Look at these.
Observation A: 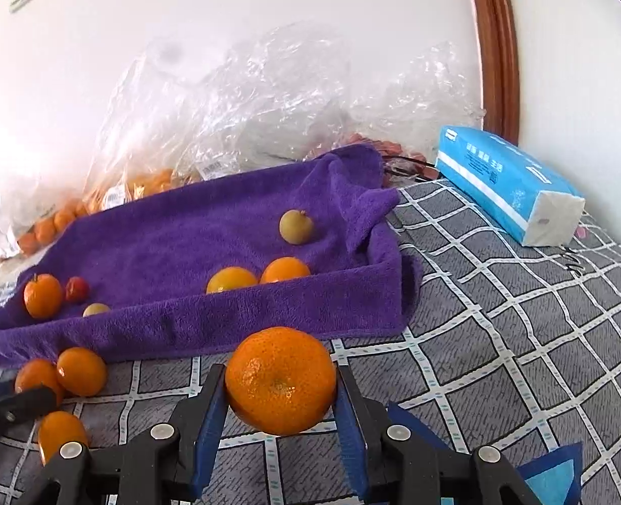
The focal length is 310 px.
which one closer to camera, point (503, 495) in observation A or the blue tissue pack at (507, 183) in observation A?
point (503, 495) in observation A
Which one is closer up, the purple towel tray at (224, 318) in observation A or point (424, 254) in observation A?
the purple towel tray at (224, 318) in observation A
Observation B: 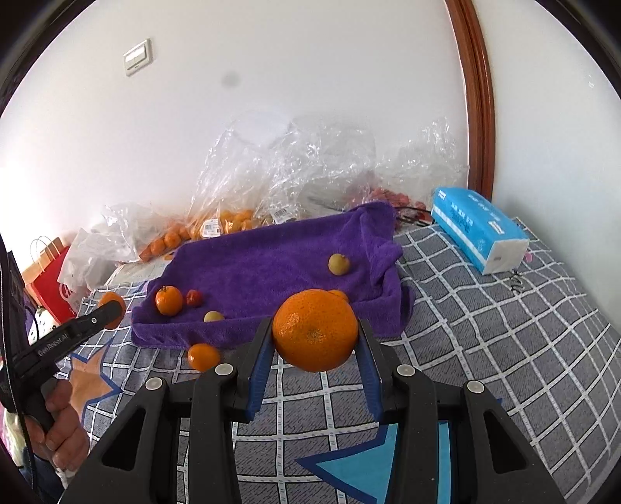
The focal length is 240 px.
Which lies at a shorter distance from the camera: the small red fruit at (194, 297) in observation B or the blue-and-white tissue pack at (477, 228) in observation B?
the blue-and-white tissue pack
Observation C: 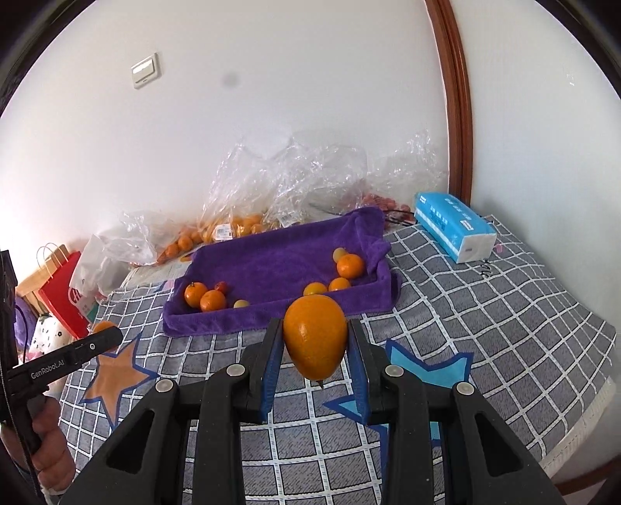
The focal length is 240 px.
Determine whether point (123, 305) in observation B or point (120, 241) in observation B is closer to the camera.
point (123, 305) in observation B
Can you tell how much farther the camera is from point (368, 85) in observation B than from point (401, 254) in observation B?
about 148mm
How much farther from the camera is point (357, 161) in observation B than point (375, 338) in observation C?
77mm
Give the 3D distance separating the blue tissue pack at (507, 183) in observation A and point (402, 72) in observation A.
about 313mm
